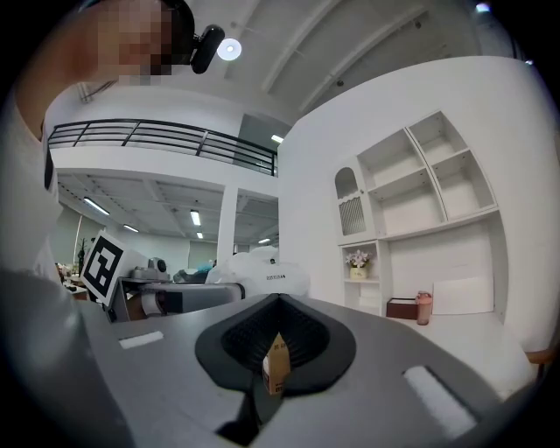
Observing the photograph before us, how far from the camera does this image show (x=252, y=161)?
266.1cm

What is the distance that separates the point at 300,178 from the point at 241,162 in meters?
1.43

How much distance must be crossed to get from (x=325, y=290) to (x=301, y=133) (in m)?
2.42

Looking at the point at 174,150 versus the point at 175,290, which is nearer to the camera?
the point at 175,290

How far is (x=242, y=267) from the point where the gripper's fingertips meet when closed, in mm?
60

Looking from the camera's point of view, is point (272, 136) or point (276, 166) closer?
point (276, 166)

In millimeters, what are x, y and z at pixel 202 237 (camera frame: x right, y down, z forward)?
(-3317, 509, 5164)

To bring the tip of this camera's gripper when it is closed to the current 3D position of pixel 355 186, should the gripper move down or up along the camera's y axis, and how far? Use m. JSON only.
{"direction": "up", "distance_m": 0.332}

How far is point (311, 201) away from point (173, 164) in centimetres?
220.9

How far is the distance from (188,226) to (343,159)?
17.542 feet

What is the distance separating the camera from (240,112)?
9.421ft

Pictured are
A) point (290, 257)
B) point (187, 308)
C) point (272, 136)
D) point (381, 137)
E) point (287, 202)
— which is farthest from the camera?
point (272, 136)

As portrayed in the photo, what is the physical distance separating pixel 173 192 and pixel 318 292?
130.31 inches

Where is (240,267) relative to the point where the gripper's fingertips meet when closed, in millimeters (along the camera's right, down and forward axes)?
(-42, -3, 46)

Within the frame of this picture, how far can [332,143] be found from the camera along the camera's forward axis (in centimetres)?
137.8

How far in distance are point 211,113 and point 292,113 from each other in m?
2.37

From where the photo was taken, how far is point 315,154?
1651 mm

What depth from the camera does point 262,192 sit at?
231.5 centimetres

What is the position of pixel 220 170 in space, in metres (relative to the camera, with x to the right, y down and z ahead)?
(-1.024, -0.941, 2.039)

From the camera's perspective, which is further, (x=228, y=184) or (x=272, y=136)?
(x=272, y=136)

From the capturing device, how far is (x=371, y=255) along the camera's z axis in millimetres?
895

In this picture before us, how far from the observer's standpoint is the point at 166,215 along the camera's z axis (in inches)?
125.22

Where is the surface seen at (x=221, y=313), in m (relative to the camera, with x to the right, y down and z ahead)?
(-0.035, 0.053, 0.067)

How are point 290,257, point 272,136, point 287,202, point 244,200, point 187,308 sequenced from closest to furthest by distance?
point 187,308
point 290,257
point 287,202
point 244,200
point 272,136

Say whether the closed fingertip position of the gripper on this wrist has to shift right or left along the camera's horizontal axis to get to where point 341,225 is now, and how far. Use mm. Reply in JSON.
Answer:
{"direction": "right", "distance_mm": 462}

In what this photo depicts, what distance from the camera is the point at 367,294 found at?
88.0cm

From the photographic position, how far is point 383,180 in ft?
2.89
